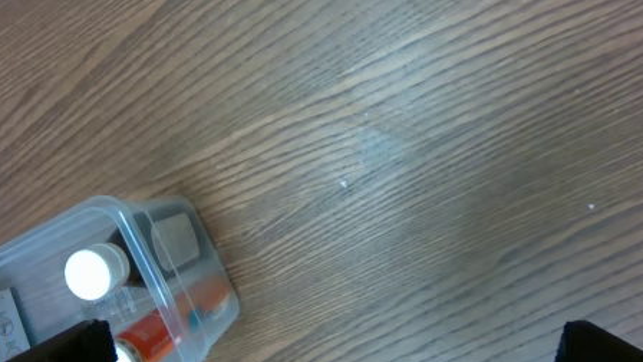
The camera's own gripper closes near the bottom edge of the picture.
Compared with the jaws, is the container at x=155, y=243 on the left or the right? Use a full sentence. The side of the gripper that the container at x=155, y=243 is on is the left.
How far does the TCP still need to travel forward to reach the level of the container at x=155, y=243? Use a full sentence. Ignoring sideways offset, the container at x=155, y=243 is ahead of the fingertips along the approach axis by 180 mm.
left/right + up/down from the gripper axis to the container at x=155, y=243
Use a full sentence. To center the container at x=155, y=243 on the tool axis, the gripper moves 112 mm to the left and 91 mm down.
